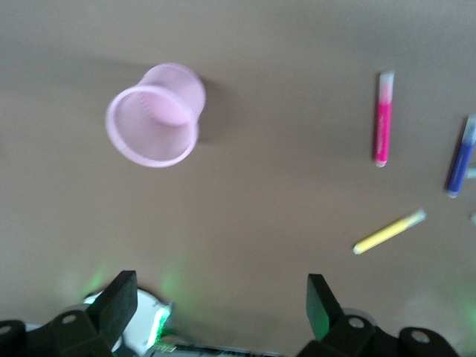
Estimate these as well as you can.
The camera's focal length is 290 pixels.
If you removed whichever of the pink cup at (155, 114) or the pink marker at (383, 118) is further left in the image, which would remain? Return JSON. -> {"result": "the pink marker"}
From the camera's view, which side of the pink cup at (155, 114), right or left, is farther from the gripper? Return JSON. -> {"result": "left"}
If you stood opposite the camera facing the lens, which side is the pink marker at (383, 118) on, right or left? Return JSON. -> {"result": "left"}
